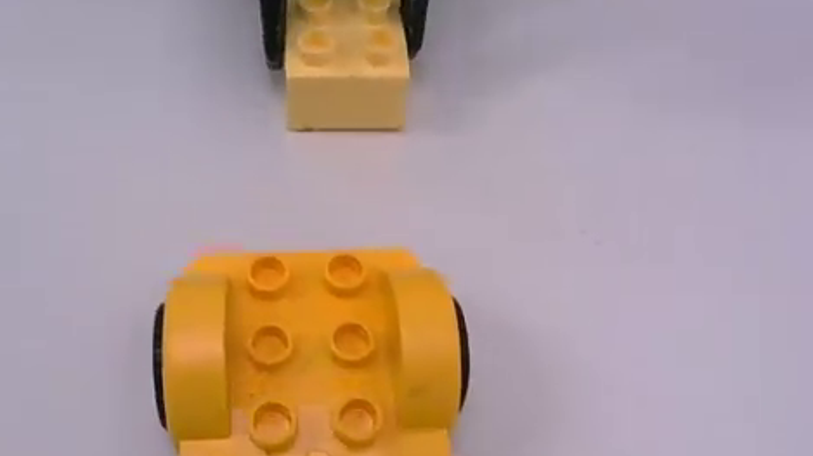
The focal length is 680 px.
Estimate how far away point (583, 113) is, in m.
0.199
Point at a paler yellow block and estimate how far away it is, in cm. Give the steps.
Position in the image: (347, 65)
Edge pixels: (285, 58), (408, 58)
Size in pixels = 408 - 285 = 123 px
True size ~ 3.2 cm
Depth = focal length * true size / size in pixels = 680 * 3.2 / 123 = 17.7 cm
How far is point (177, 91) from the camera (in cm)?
19.5
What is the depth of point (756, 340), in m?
0.167
